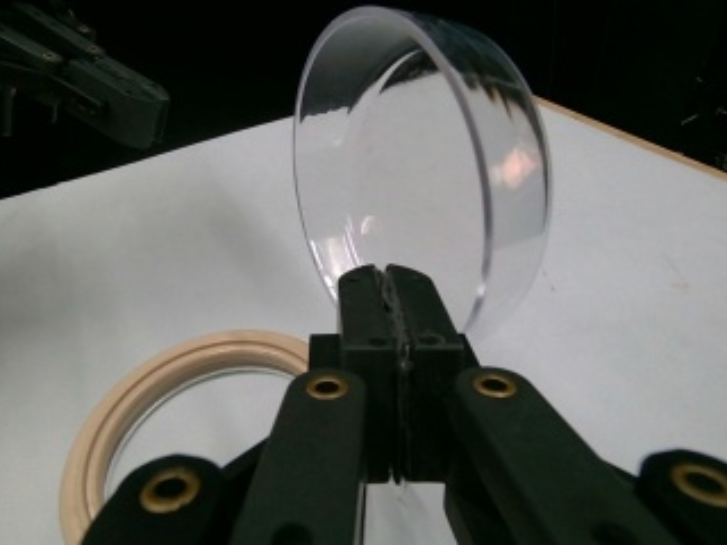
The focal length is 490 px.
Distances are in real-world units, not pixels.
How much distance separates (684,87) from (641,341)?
155.0cm

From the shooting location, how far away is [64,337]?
285 mm

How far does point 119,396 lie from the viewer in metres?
0.139

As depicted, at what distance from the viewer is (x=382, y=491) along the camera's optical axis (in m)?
0.208

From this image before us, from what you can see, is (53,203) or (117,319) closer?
(117,319)

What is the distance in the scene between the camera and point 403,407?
77 millimetres

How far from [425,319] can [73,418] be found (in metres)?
0.233

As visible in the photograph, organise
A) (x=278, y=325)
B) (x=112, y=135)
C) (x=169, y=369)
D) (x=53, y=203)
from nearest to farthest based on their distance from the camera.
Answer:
(x=169, y=369)
(x=112, y=135)
(x=278, y=325)
(x=53, y=203)

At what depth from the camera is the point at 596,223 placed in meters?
0.338

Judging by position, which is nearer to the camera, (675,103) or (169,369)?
(169,369)

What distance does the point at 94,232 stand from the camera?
365 mm

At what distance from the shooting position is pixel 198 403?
0.247 metres

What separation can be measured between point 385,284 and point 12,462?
0.229 metres

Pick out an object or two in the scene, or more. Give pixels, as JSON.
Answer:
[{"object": "clear lid", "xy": [421, 171]}]

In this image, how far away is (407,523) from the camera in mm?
198

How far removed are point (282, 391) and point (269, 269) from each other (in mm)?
99

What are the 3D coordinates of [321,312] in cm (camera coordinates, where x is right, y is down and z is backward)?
(-2.5, 2.3, -29.1)

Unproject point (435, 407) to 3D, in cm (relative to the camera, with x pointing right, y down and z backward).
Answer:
(1.1, 2.1, -7.6)
